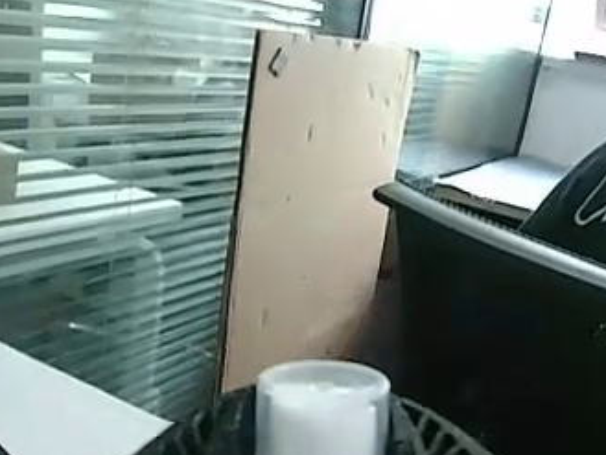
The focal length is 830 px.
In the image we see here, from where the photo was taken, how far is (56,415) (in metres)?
0.662

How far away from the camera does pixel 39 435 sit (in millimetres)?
630

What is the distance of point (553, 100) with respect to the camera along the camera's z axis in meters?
2.570

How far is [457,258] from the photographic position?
23.34 inches

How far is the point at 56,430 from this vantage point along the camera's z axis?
0.639 meters
